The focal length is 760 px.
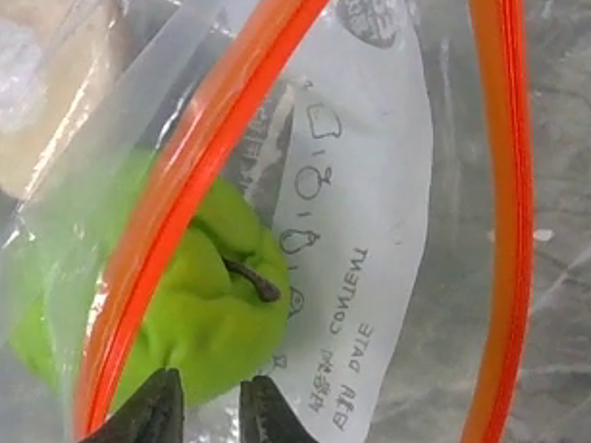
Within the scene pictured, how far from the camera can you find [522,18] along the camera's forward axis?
0.21 meters

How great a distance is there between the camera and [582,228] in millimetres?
196

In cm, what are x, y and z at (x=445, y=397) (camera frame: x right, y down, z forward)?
(4.0, 4.7, 20.0)

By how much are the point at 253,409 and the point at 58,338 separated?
0.312 ft

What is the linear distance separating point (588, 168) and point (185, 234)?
10.3 centimetres

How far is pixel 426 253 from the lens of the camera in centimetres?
20.7

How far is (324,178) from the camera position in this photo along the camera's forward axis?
0.21m

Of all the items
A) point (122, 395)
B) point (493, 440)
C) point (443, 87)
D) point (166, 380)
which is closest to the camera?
point (166, 380)

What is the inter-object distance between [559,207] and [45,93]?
142mm

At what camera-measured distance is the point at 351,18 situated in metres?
0.22

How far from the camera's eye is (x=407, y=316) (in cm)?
20.6

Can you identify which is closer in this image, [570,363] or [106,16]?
[570,363]

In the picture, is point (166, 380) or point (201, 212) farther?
point (201, 212)

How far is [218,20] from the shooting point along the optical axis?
0.23 meters

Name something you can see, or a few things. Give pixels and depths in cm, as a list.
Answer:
- whitish round slice [24, 52]: 21.5 cm
- green fruit [187, 312]: 16.6 cm

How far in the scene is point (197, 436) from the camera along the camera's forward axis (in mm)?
220

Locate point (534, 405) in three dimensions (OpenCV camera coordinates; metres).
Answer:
(0.061, 0.047, 0.193)
